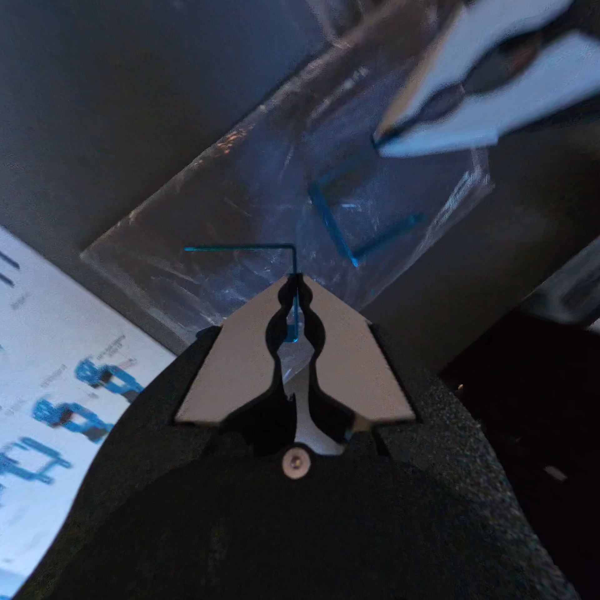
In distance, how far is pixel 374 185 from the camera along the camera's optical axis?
0.693 feet

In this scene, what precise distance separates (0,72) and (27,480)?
0.881 ft

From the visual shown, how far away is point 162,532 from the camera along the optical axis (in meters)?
0.043

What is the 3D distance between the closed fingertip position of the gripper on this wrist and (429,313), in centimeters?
17.1

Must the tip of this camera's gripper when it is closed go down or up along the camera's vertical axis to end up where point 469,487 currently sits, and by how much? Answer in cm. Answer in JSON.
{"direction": "down", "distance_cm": 5.3}

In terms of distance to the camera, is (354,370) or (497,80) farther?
(497,80)

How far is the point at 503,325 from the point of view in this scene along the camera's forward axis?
1.267ft

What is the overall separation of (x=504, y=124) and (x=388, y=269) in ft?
0.398

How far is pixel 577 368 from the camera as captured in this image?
0.305 m

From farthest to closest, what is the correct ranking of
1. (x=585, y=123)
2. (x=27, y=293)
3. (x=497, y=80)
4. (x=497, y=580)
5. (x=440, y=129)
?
(x=585, y=123), (x=497, y=80), (x=27, y=293), (x=440, y=129), (x=497, y=580)

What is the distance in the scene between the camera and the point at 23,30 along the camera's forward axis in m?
0.140

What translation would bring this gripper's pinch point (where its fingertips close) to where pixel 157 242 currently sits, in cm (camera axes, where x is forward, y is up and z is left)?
(2.7, 2.7, 10.2)

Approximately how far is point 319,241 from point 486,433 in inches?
12.36

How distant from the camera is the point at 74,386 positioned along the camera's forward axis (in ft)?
0.606

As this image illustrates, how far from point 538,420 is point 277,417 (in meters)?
0.298

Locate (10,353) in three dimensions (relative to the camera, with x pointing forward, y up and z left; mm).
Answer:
(170, -36, 196)

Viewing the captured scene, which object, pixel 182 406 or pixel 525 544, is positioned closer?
pixel 525 544

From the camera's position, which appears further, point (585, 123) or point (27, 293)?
point (585, 123)

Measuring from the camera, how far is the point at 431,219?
233 millimetres

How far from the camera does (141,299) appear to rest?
0.184 metres

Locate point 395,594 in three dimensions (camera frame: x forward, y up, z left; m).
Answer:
(0.037, -0.043, -0.014)

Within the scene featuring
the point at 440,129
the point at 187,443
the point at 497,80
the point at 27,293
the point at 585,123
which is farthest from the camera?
the point at 585,123

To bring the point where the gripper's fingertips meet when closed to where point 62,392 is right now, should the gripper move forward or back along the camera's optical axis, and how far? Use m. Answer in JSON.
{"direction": "forward", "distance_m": 0.031}

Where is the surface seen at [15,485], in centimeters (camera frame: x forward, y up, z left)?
(18.6, -13.7, 21.0)

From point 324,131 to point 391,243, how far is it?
0.106 m

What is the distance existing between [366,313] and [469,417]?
0.572ft

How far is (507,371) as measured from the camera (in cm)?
33.9
